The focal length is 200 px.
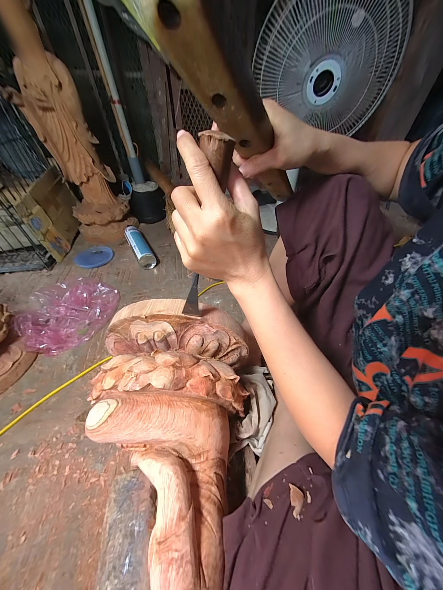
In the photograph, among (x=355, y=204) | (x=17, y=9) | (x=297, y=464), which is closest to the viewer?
(x=297, y=464)

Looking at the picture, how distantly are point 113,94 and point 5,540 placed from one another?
1180 millimetres

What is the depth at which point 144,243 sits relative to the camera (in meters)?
0.794

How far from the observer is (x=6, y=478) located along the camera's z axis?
0.344 meters

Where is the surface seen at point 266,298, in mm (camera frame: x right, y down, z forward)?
(46, 4, 199)

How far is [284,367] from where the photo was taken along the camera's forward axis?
204mm

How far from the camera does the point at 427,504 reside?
0.409ft

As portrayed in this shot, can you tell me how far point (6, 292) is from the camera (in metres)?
0.670

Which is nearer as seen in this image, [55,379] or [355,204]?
[355,204]

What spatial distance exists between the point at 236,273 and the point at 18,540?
0.524 meters

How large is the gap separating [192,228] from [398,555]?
11.39 inches

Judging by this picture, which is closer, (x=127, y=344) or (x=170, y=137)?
(x=127, y=344)

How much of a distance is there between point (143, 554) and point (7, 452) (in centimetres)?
34.3

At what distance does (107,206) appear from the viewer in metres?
0.866

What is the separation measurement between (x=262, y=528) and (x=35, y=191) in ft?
3.489

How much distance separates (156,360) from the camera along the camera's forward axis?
0.248 m

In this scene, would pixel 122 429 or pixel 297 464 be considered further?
pixel 297 464

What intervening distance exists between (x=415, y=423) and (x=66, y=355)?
2.193 ft

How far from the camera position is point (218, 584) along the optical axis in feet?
0.568

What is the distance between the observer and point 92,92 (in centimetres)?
80.3

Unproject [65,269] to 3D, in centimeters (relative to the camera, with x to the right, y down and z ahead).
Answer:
(-60.1, -9.9, 75.5)

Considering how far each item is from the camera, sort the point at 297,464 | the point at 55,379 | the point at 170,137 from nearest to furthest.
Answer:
the point at 297,464
the point at 55,379
the point at 170,137

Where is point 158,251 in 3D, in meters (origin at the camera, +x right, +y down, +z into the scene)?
(-0.273, -0.188, 0.842)
